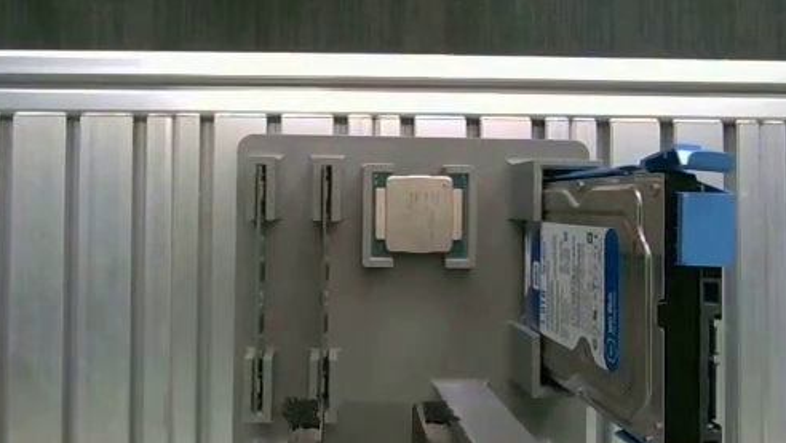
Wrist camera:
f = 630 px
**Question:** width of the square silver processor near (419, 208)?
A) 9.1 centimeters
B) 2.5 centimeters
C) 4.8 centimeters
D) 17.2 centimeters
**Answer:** C) 4.8 centimeters

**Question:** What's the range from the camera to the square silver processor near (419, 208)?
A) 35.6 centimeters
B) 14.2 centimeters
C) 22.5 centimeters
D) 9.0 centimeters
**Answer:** A) 35.6 centimeters

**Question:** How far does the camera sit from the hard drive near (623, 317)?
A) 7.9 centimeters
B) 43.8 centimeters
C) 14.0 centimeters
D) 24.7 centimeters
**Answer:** D) 24.7 centimeters

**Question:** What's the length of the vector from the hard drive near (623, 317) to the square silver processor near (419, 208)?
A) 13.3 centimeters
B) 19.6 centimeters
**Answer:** A) 13.3 centimeters

